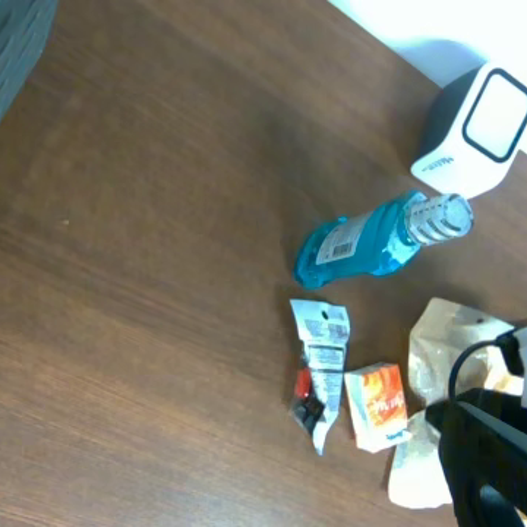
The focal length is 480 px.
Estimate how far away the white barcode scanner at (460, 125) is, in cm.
51.5
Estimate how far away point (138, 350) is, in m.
0.403
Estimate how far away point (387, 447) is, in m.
0.452
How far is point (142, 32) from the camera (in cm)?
44.7
